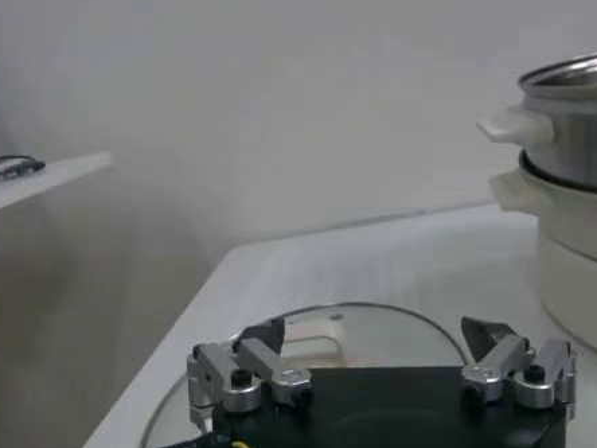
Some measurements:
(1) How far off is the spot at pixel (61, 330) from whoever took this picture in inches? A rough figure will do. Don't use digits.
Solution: Thirty-seven inches.
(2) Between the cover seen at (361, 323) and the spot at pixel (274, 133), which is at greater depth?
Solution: The spot at pixel (274, 133).
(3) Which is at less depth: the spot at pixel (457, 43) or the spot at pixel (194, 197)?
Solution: The spot at pixel (457, 43).
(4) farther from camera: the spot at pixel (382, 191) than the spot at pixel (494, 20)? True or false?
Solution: True.
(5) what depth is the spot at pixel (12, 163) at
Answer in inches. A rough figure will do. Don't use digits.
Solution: Twenty-five inches.
